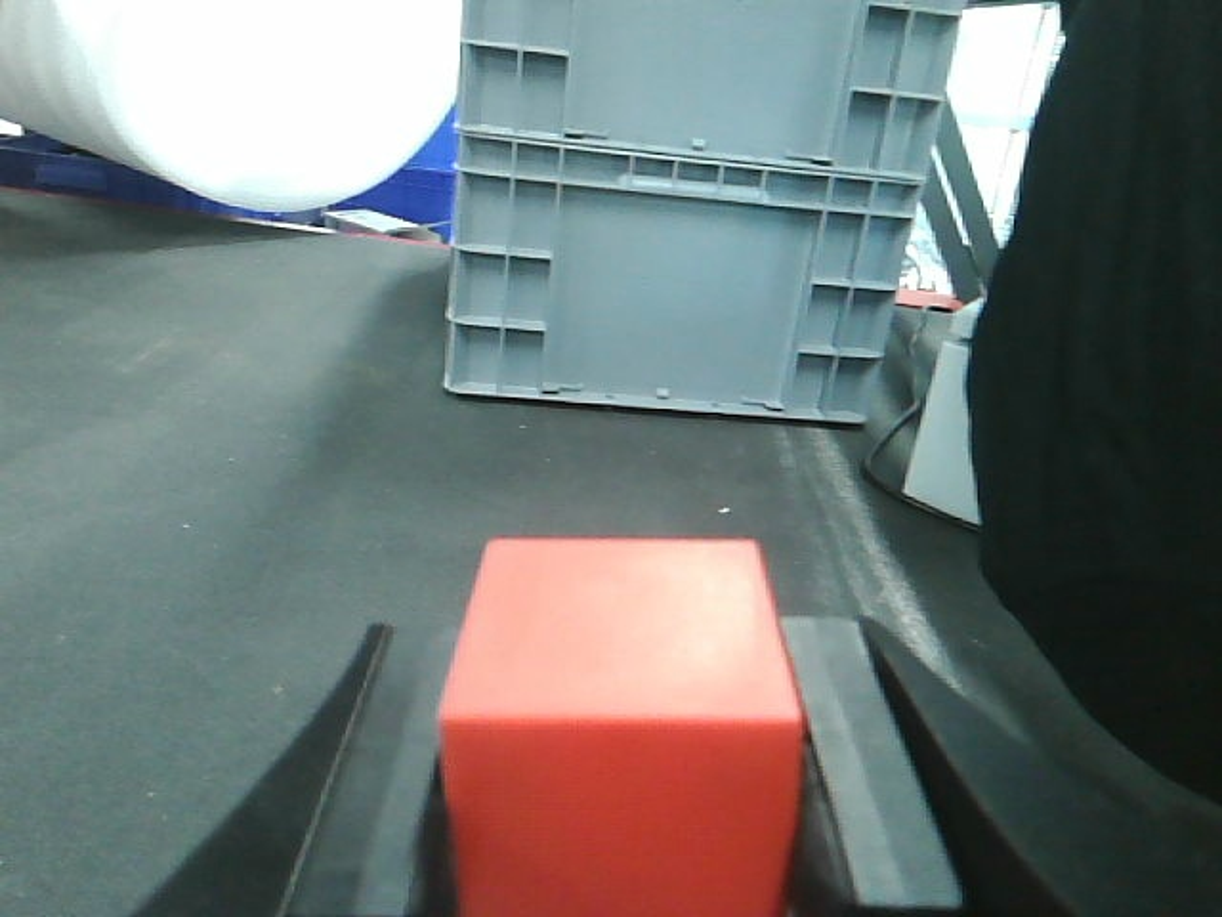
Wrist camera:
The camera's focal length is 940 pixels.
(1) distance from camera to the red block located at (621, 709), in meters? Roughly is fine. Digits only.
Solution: 0.08
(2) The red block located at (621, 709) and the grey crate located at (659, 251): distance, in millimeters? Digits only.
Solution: 749
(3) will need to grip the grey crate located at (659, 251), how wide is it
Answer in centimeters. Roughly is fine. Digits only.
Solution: 22
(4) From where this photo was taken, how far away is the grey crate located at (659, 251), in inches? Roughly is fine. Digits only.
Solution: 32
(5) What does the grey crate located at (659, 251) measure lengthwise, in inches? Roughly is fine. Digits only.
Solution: 15
